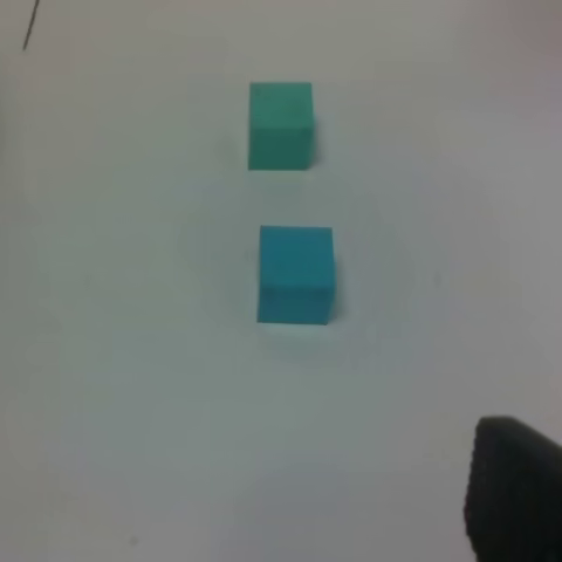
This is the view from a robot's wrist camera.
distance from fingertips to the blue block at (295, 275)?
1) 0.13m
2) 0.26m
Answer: 2
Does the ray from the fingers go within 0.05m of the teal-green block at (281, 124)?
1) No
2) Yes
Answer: 1
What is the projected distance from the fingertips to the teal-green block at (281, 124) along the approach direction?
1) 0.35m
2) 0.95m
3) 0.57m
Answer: 1
